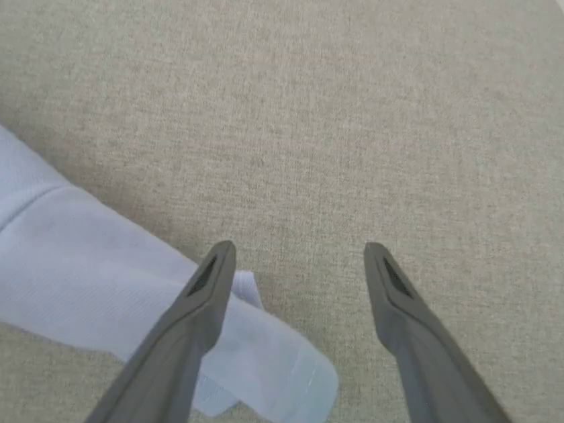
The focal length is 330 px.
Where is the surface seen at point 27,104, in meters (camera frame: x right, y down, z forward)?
(-0.131, -0.055, 0.179)

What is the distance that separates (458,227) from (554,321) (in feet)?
0.238

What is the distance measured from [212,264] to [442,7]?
0.289m

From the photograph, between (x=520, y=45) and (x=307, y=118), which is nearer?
(x=307, y=118)

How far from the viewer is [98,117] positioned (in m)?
0.180

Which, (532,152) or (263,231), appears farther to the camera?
(532,152)

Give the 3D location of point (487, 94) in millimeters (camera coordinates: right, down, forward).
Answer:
(143, -82, 225)

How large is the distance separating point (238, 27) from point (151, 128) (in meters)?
0.094

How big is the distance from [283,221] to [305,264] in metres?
0.025

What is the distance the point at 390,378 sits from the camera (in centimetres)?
14.7

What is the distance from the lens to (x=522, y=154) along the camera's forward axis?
206 mm

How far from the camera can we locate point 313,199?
0.175 m

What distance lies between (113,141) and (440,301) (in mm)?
187

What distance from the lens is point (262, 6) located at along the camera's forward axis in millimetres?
234

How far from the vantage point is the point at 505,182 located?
195 millimetres

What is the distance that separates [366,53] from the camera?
0.226 meters

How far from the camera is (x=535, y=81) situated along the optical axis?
0.792 ft

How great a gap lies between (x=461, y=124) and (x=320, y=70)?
0.097 meters

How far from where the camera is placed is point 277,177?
17.8 cm

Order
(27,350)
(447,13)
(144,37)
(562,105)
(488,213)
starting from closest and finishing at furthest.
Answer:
(27,350) → (488,213) → (144,37) → (562,105) → (447,13)

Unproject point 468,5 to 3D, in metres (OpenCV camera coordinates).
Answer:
(0.157, -0.173, 0.275)

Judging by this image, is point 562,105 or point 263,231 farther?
point 562,105

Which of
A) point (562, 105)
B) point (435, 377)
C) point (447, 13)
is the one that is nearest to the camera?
point (435, 377)
